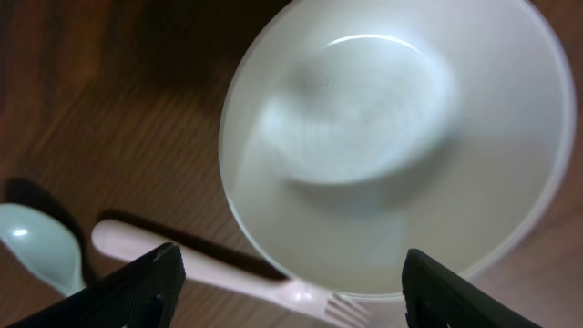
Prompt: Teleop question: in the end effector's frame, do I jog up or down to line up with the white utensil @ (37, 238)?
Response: down

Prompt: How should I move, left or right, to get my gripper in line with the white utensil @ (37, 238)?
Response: left

